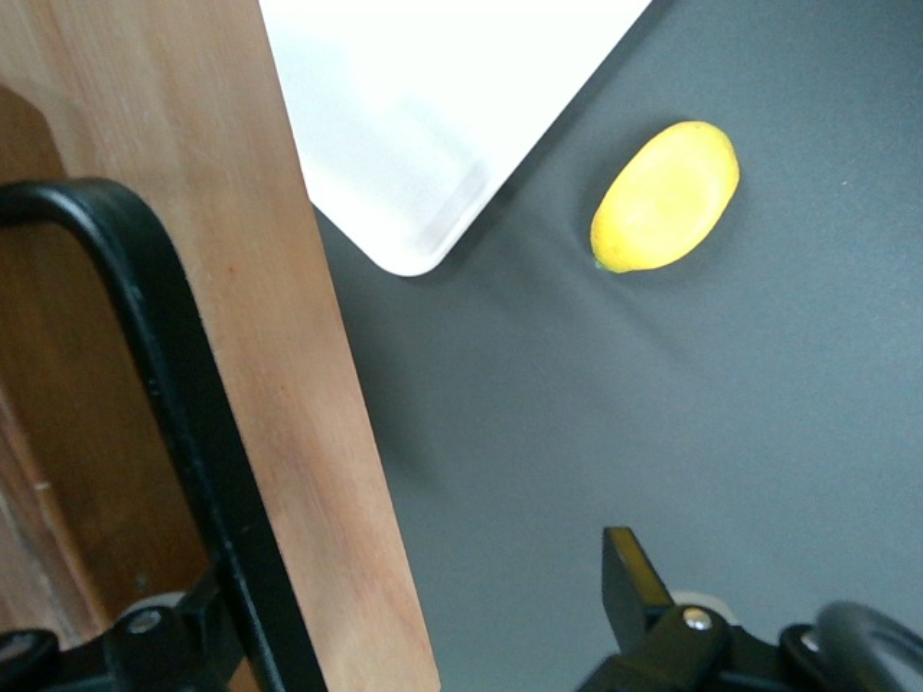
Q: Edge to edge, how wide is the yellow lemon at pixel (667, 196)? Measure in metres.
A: About 0.054 metres, judging by the image.
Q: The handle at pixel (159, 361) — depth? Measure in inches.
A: The depth is 3.7 inches.
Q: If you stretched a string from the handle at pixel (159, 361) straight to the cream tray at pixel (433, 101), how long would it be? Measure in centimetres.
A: About 28.0 centimetres.
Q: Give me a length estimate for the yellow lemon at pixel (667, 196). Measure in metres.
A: It's 0.085 metres long.
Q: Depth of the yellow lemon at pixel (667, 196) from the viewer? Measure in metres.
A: 0.272 metres, roughly.
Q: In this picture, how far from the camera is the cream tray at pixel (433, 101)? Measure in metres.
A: Approximately 0.329 metres.
